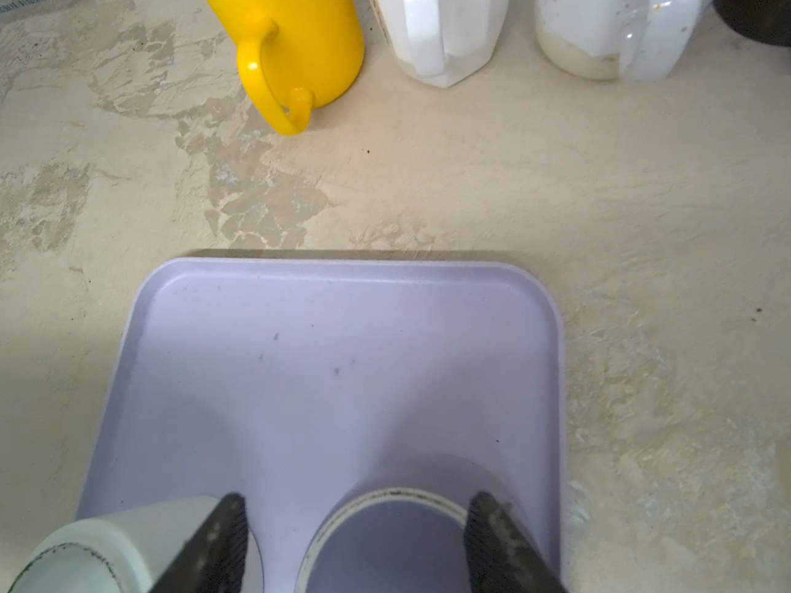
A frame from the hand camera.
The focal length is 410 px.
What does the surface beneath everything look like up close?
It's beige with rough, patchy areas where the top layer looks worn or flaked.
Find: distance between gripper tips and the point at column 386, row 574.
Estimated at 1.9 inches.
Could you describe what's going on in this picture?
A gripper's dark fingers reach in over a pale purple tray on a worn, beige surface. A white cup-like object lies on its side on the tray, next to a round-rimmed item. Along the top edge are a yellow mug, some white mugs and part of something dark.
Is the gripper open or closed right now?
It's open.
